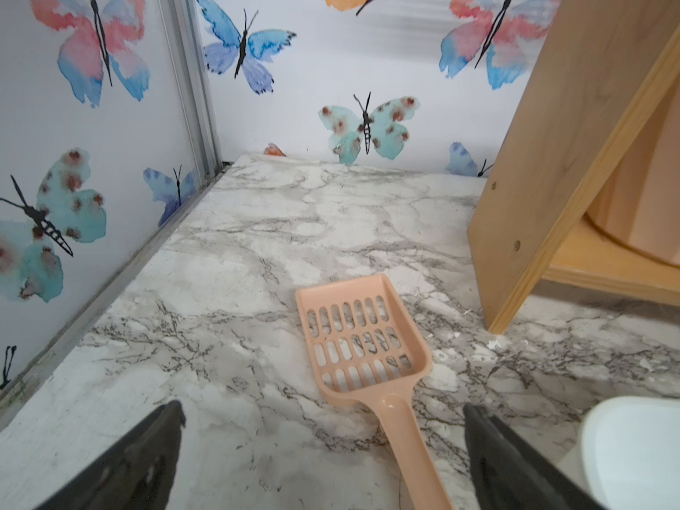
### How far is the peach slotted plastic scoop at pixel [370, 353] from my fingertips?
153 millimetres.

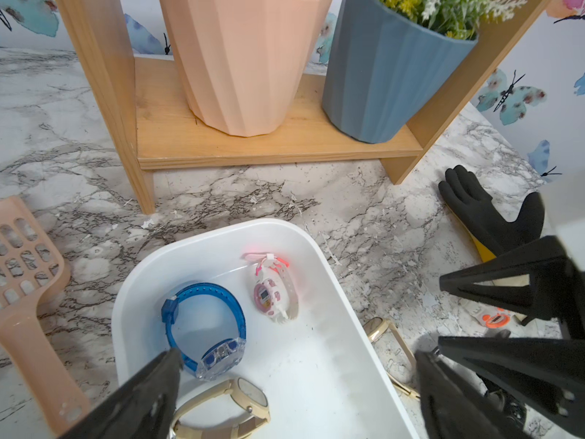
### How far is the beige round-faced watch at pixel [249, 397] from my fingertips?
122 millimetres.

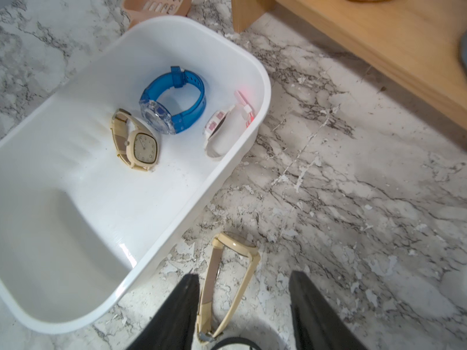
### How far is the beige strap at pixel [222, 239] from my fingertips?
72 millimetres.

